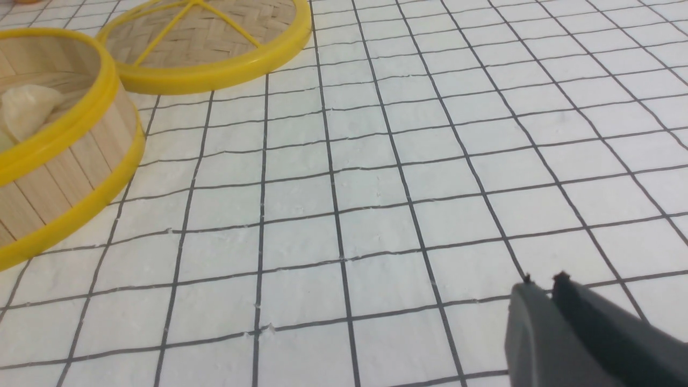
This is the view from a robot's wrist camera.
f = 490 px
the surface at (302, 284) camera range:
0.27 m
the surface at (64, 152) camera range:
0.30 m
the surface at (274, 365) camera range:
0.24 m
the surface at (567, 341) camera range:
0.09 m
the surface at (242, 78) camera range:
0.44 m
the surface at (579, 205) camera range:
0.30 m
